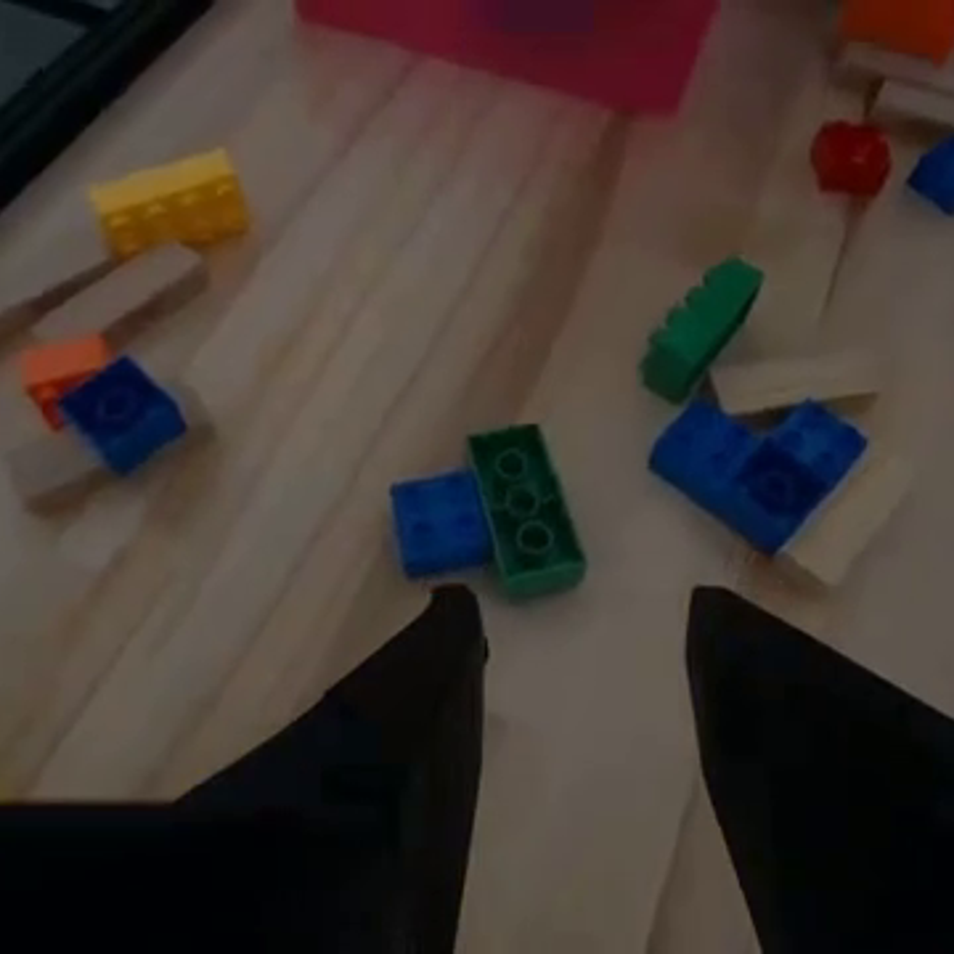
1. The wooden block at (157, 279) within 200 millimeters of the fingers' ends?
nope
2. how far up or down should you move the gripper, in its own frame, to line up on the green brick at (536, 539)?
73 millimeters down
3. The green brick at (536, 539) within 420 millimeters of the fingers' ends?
yep
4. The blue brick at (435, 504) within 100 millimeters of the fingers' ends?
nope
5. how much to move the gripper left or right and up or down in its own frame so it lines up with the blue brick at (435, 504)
41 millimeters left / 62 millimeters down
